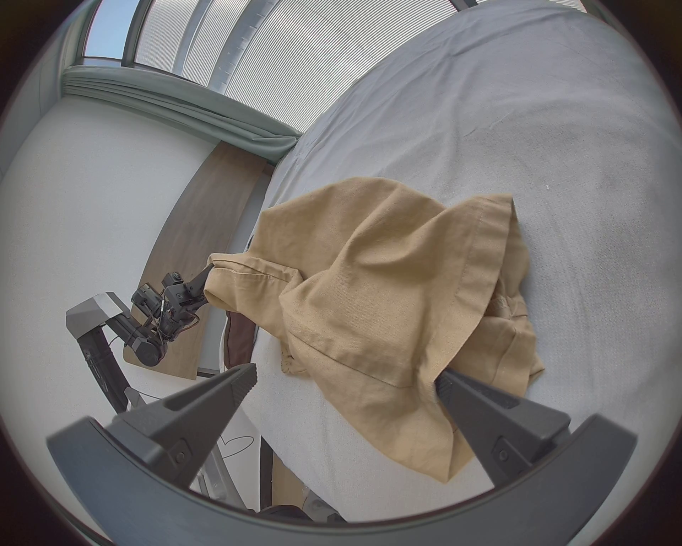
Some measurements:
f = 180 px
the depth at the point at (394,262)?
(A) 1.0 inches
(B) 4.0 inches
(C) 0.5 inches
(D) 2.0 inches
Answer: (B) 4.0 inches
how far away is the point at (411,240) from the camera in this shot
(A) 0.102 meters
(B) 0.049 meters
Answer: (A) 0.102 meters
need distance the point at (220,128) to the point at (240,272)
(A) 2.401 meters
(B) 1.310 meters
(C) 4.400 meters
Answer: (B) 1.310 meters
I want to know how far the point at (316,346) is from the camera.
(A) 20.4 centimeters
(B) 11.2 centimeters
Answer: (B) 11.2 centimeters
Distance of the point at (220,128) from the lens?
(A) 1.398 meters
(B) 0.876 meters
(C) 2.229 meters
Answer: (B) 0.876 meters
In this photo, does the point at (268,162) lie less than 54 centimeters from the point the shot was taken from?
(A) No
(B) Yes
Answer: (A) No
